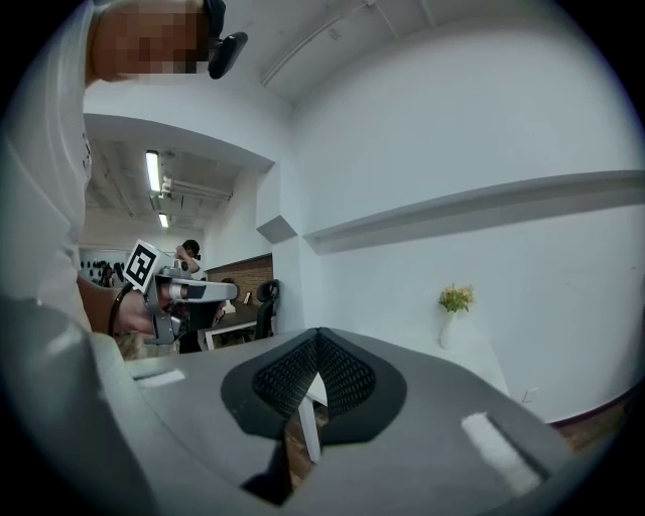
Taking depth into account, what's the distance between the point at <243, 282> and the point at <280, 227>? Answer in a sentence.

The 3D distance between the point at <243, 282> and the point at <280, 227> comes to 1979 mm.

How far is the point at <418, 346> located from the point at <408, 161>? Answer in a sentence.

In the real scene, the point at <418, 346> and the point at <408, 161> are separated by 987 mm, point to point.

The point at <280, 227> farther than the point at <418, 346> by? Answer in a sentence.

Along the optical axis, the point at <280, 227> is offset behind the point at <418, 346> by 532 mm.

how much deeper in the frame is the point at <243, 282> than the point at <380, 335>
Answer in a sentence.

The extra depth of the point at <243, 282> over the point at <380, 335> is 1739 mm.

